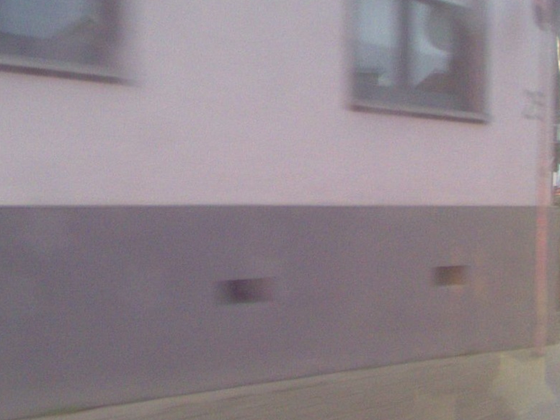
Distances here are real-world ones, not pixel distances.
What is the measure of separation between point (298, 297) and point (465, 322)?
2.14 m

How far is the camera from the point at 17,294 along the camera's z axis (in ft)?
13.8

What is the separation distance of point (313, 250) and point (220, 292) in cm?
97

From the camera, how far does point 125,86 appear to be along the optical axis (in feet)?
15.7

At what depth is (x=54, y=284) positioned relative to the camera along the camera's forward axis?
4.33 m

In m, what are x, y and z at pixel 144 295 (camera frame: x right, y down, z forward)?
(-0.92, 0.55, 4.78)

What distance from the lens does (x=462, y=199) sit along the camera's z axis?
7145 mm

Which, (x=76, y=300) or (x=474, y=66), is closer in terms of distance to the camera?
(x=76, y=300)

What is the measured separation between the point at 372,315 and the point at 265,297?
115 centimetres

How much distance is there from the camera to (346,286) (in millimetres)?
6031

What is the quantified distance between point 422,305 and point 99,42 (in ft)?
11.9

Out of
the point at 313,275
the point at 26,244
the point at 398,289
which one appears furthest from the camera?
the point at 398,289

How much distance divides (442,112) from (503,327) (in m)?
2.19

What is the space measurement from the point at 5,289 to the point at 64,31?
5.58ft

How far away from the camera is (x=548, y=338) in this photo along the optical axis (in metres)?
8.03

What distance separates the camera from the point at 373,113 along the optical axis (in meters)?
6.34

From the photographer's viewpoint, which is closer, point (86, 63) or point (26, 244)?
point (26, 244)

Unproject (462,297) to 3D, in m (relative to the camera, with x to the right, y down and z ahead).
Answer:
(1.67, 0.79, 7.03)

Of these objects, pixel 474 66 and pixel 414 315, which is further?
pixel 474 66

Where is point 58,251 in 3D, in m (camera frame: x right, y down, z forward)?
(-1.39, 0.25, 4.36)

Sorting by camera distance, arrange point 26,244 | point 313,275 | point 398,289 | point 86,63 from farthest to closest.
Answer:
point 398,289 → point 313,275 → point 86,63 → point 26,244

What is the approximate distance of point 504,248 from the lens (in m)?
7.49

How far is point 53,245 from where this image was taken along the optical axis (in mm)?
4356
